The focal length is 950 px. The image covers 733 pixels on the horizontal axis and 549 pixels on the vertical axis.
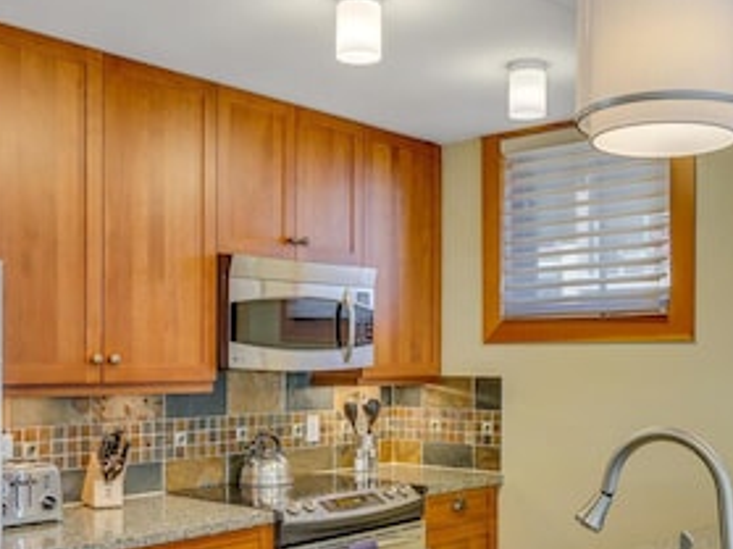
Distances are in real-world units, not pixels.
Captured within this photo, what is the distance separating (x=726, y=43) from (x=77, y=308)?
2.19 m

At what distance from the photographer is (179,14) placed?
268cm

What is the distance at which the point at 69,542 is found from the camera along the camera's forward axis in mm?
2435

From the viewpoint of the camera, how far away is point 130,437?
3299 mm

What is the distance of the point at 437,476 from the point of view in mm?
3880

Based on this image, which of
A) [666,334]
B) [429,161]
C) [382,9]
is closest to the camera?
[382,9]

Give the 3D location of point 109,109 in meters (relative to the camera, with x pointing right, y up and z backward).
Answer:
(-0.78, 0.50, -3.02)

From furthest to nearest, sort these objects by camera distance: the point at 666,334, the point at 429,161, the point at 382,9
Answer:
1. the point at 429,161
2. the point at 666,334
3. the point at 382,9

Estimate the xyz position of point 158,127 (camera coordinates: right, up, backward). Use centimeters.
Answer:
(-66, 46, -315)

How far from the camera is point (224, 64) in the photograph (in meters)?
3.12

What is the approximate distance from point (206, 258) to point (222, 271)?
70 mm

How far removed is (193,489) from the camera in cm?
343

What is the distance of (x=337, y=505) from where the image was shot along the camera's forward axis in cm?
311

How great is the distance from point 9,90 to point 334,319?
1.33m

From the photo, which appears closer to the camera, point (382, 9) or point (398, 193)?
point (382, 9)

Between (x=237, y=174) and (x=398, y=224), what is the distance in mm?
844

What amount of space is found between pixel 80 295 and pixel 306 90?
1.08 m

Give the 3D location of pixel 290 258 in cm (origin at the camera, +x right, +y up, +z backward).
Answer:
(-28, 5, -352)

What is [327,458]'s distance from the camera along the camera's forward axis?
4.03 m

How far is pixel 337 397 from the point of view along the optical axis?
4.12m

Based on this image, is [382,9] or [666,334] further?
[666,334]

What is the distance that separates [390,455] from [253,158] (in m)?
1.58

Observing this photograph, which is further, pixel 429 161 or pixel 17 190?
pixel 429 161
